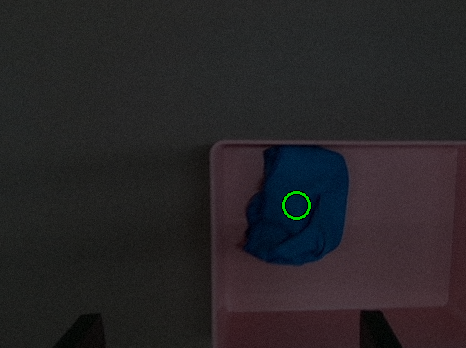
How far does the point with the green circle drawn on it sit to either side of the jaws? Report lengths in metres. 0.056 meters to the right.
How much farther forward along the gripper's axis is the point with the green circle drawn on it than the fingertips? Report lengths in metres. 0.339 meters.
